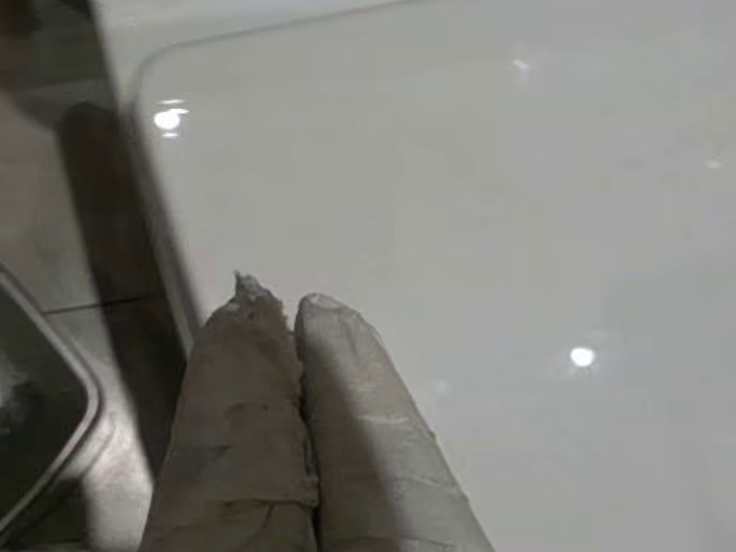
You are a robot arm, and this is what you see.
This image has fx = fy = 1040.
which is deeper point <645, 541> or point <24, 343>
In this photo, of point <645, 541> and point <24, 343>, the more distant one is point <24, 343>.
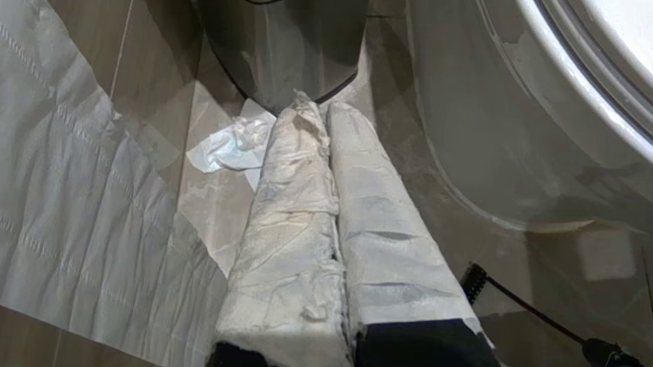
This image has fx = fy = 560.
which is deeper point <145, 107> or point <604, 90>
In this photo, of point <145, 107> and point <604, 90>, the more distant one is point <145, 107>.
